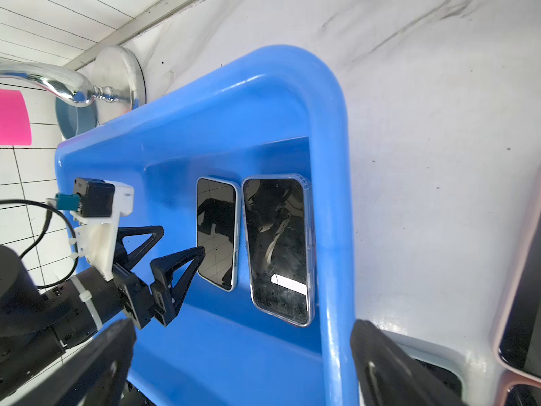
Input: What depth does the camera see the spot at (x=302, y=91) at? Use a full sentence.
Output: The spot at (x=302, y=91) appears at a camera distance of 11.4 centimetres.
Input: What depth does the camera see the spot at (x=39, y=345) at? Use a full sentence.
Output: The spot at (x=39, y=345) appears at a camera distance of 15.0 centimetres.
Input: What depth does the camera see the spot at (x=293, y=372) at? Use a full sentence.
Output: The spot at (x=293, y=372) appears at a camera distance of 25.8 centimetres.
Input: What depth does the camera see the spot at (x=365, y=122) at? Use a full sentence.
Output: The spot at (x=365, y=122) appears at a camera distance of 21.9 centimetres.
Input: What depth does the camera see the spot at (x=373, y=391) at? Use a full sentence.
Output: The spot at (x=373, y=391) appears at a camera distance of 9.2 centimetres.
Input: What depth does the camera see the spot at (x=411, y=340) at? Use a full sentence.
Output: The spot at (x=411, y=340) appears at a camera distance of 23.2 centimetres.
